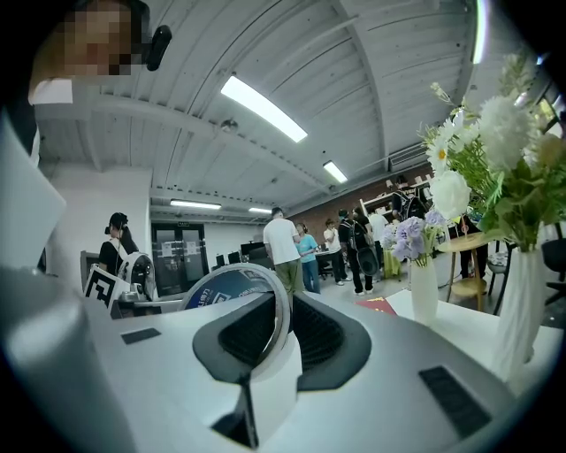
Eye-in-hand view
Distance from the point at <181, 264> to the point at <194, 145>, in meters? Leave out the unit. 3.882
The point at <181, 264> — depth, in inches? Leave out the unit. 148.2
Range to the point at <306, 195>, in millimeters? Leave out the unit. 4545
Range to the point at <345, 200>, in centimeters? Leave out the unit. 425.8
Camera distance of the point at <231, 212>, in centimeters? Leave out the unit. 432.3
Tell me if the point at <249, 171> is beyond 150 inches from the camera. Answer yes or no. no
